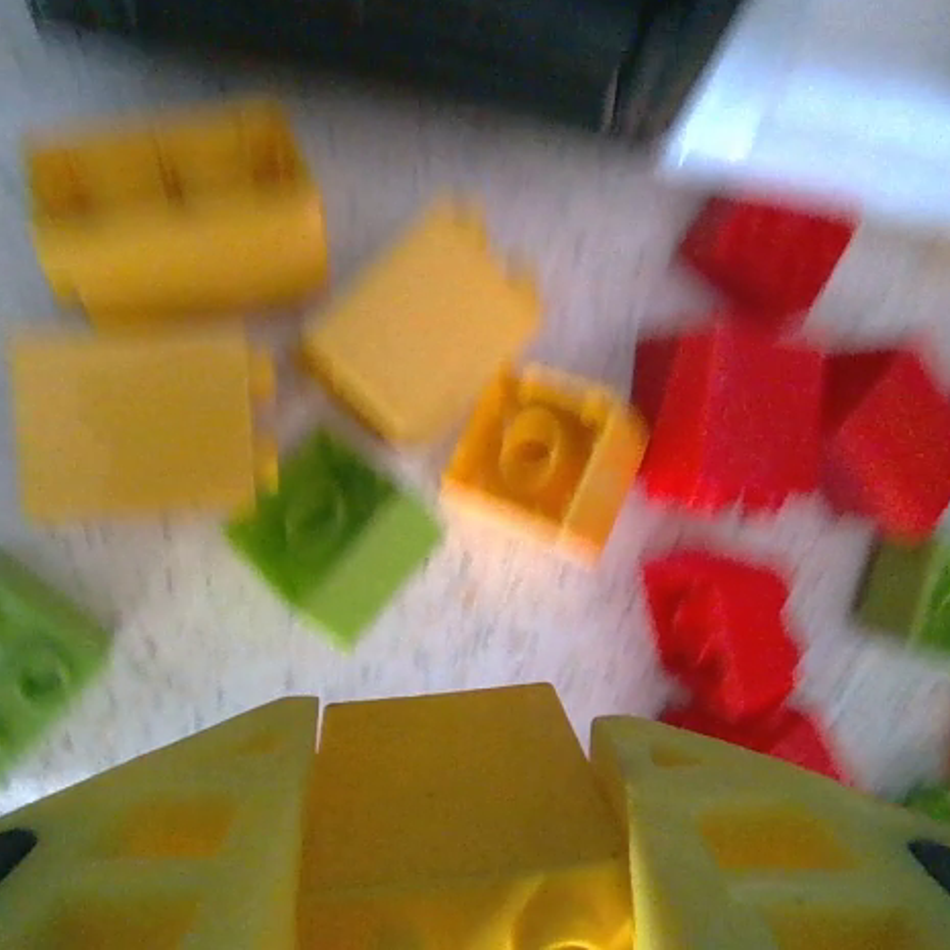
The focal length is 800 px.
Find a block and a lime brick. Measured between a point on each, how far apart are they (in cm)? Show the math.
Block: at (432, 317), depth ≈ 15.0 cm
Lime brick: at (338, 540), depth ≈ 14.9 cm
Difference in the image plane ≈ 4.5 cm
Depth difference = 15.0 - 14.9 = 0.1 cm
Distance = √(difference in the image plane² + depth difference²) = √(4.5² + 0.1²) = 4.5 cm
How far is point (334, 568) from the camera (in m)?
0.144
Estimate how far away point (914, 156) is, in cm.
17.7
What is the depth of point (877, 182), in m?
0.180
